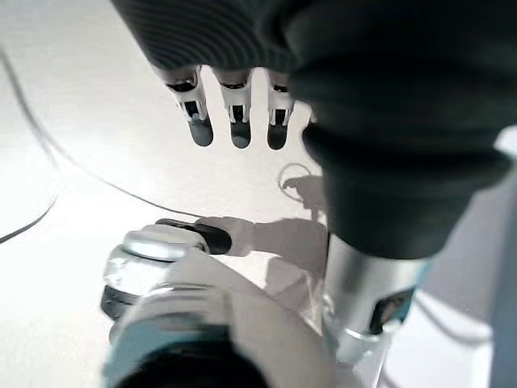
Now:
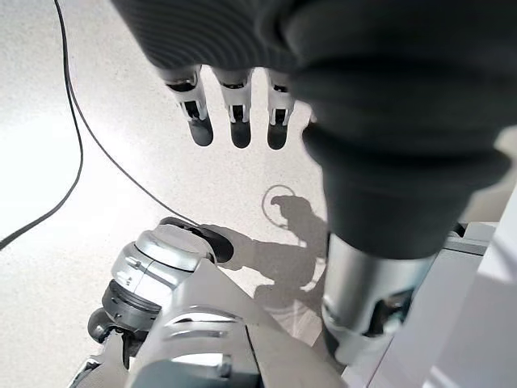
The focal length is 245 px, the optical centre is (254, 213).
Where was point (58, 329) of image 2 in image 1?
[84, 350]
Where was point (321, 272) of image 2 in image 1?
hidden
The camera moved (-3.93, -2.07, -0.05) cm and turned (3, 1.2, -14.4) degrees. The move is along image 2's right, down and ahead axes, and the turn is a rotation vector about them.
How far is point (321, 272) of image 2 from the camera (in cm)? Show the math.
Same point in image 1: hidden, so can't triangulate
Depth by eye ≈ 74.8 cm
